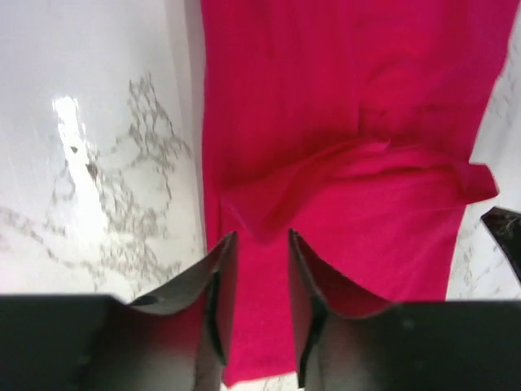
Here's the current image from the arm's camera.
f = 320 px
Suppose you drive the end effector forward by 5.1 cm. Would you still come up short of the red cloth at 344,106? Yes
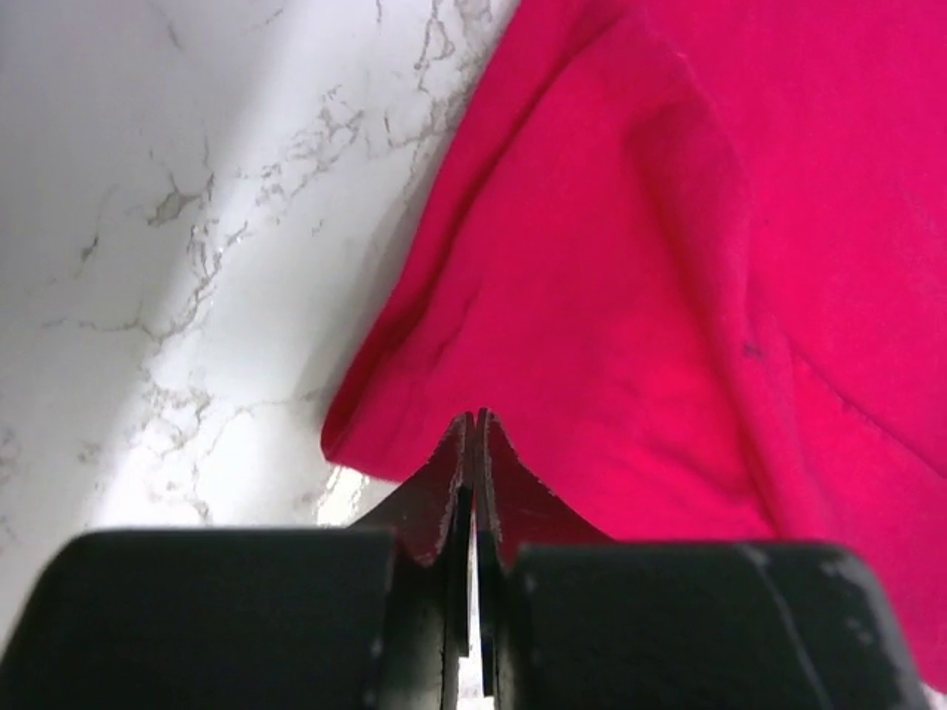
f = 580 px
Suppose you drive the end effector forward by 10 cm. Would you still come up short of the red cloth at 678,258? No
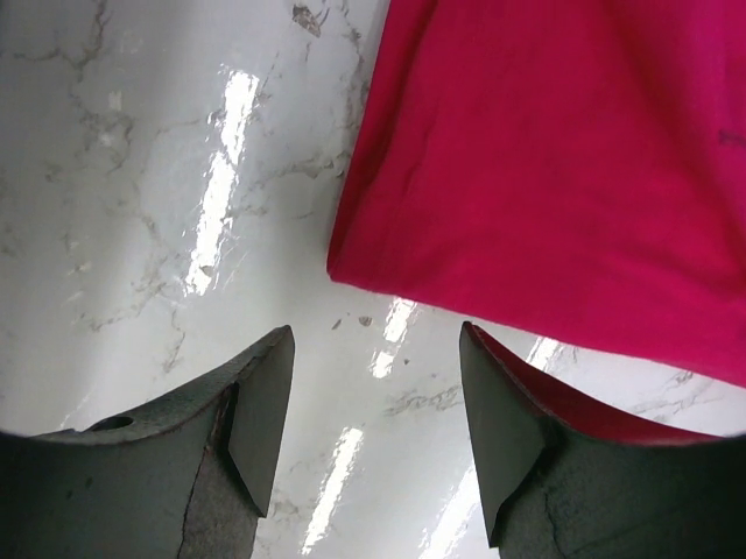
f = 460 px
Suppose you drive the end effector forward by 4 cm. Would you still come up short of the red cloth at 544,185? Yes
